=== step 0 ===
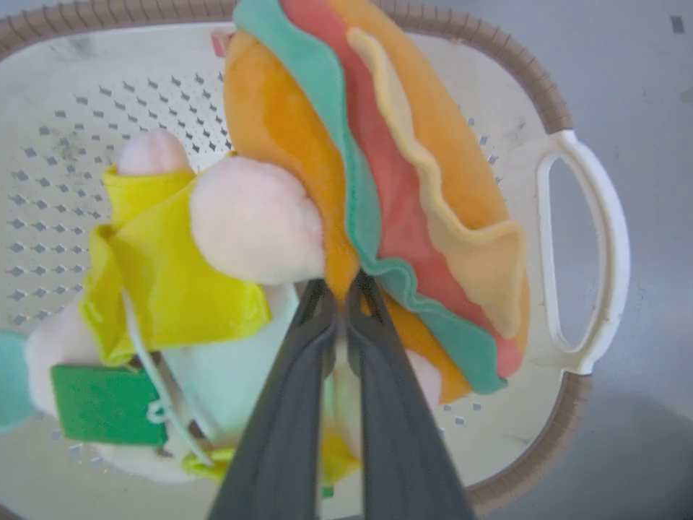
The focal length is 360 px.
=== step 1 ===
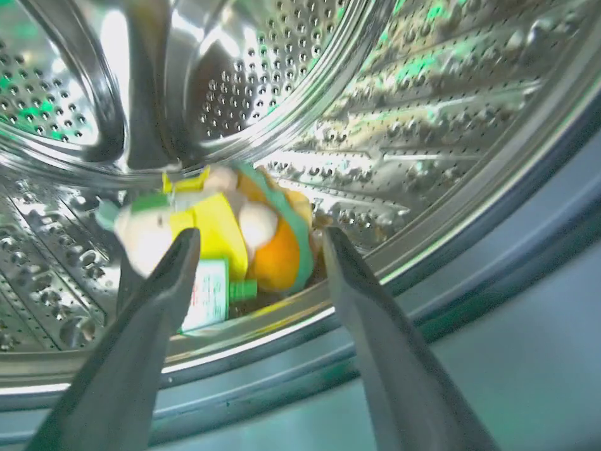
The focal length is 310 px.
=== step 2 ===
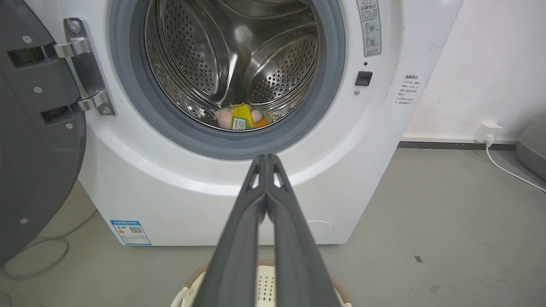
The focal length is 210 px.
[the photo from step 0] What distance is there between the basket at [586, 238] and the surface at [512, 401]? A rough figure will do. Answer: 23 centimeters
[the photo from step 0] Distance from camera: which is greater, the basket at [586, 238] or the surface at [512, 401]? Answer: The basket at [586, 238]
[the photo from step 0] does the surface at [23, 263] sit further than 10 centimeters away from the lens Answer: Yes
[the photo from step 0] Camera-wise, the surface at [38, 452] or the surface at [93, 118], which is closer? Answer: The surface at [38, 452]
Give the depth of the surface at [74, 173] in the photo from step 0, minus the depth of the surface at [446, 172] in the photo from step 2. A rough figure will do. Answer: -68 centimeters
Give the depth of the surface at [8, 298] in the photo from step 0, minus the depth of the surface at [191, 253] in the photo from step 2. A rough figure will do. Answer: -38 centimeters
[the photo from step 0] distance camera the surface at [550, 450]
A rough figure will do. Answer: 16 centimeters
